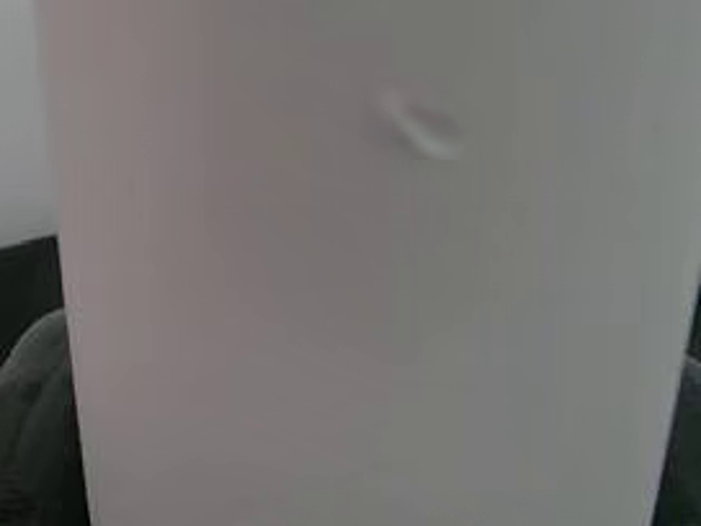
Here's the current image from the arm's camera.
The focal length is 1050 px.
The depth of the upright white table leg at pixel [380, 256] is 5.9 centimeters.
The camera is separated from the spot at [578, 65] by 5.9 centimeters.
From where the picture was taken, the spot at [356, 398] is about 5.7 centimeters away.
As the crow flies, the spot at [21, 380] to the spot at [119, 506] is 1.7 centimeters.
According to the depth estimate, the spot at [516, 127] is 5.9 centimeters from the camera.
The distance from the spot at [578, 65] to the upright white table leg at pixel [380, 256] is 1.5 centimeters.
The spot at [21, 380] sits 7.1 centimeters from the camera.
